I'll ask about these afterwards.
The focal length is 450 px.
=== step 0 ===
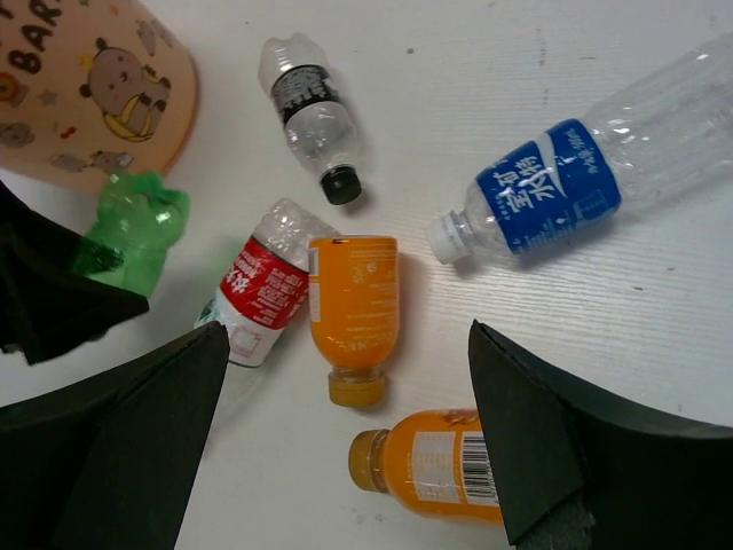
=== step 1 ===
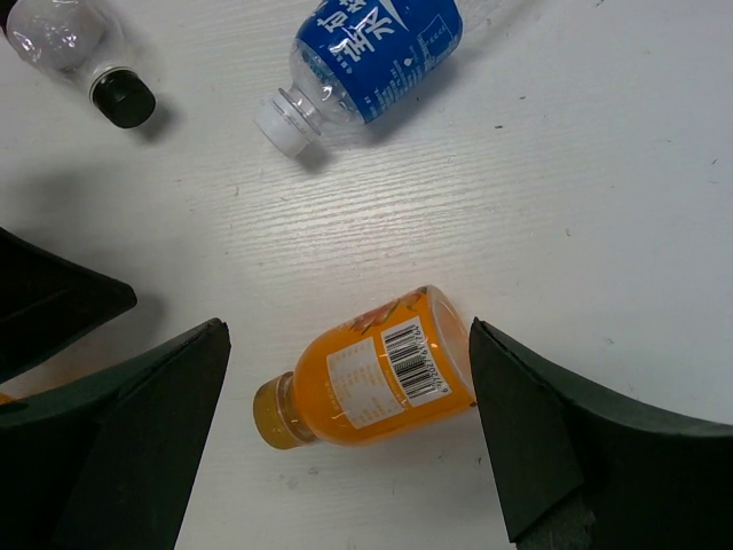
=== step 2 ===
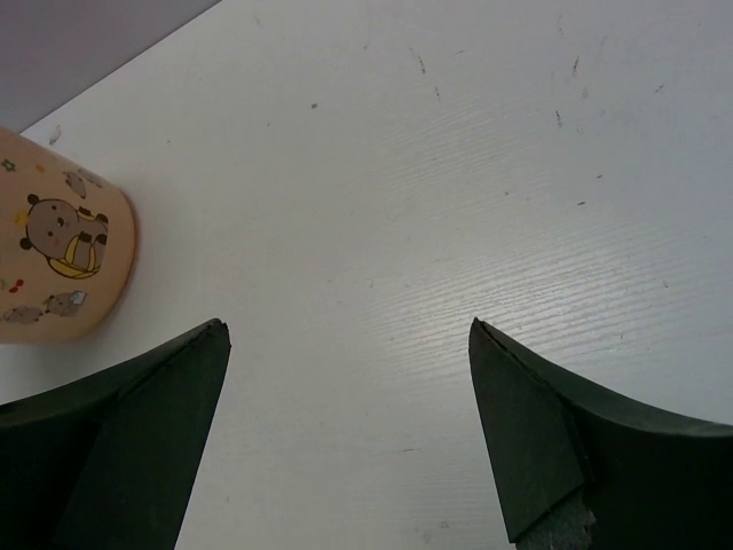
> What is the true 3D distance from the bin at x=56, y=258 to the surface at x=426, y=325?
around 358 millimeters
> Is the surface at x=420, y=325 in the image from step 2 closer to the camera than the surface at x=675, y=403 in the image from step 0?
no
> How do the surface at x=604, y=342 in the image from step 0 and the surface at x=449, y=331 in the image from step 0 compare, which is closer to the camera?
the surface at x=604, y=342 in the image from step 0
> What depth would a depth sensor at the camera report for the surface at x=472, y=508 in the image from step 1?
around 262 millimeters
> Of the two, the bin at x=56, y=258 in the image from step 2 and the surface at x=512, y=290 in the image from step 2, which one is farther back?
the bin at x=56, y=258 in the image from step 2
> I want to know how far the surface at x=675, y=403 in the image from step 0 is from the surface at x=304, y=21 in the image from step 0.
around 455 millimeters
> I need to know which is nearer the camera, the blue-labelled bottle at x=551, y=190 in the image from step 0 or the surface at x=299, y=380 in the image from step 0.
the blue-labelled bottle at x=551, y=190 in the image from step 0
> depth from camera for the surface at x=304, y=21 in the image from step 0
around 448 millimeters
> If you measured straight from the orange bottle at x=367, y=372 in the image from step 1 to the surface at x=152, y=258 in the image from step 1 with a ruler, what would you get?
around 172 millimeters
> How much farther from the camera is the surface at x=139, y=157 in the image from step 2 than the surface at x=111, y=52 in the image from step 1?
286 millimeters
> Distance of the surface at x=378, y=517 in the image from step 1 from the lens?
around 269 millimeters
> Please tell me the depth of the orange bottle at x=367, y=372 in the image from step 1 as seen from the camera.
around 204 millimeters
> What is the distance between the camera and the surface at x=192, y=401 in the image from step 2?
around 120 millimeters
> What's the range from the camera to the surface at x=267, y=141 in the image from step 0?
around 437 millimeters
